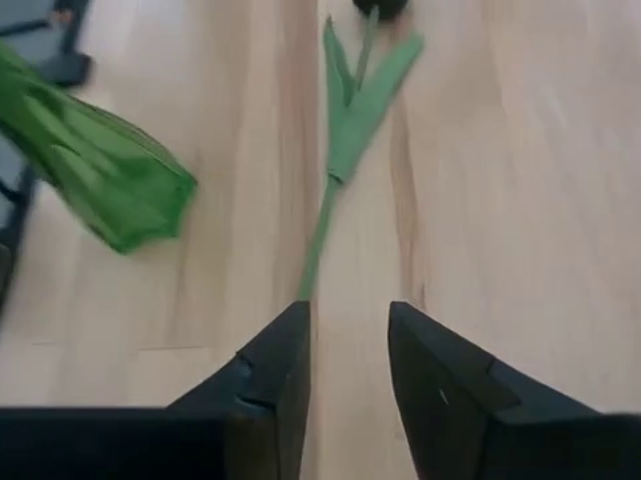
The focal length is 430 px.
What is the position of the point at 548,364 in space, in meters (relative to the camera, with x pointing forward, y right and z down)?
(0.170, 0.089, 0.049)

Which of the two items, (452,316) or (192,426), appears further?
(452,316)

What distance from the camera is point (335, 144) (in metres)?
0.225

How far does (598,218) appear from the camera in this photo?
0.612ft

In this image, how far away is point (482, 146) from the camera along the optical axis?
0.696ft

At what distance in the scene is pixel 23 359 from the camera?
22.6 cm

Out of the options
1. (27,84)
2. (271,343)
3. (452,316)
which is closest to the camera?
(271,343)

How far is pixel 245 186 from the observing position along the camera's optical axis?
23.5cm

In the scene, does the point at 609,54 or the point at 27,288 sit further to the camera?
the point at 27,288

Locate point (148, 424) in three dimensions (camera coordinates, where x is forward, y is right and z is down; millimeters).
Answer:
(34, -14, 15)

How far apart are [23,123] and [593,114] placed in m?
0.245

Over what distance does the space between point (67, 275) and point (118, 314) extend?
0.045 meters

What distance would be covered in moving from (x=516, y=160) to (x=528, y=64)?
5.8cm

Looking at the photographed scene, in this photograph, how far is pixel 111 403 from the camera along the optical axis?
0.671 feet

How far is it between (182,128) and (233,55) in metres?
0.060

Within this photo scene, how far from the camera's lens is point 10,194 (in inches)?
10.72

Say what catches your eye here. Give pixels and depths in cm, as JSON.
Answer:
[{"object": "thin green-stemmed black tulip", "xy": [342, 134], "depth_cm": 22.6}]

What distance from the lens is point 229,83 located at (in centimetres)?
26.8
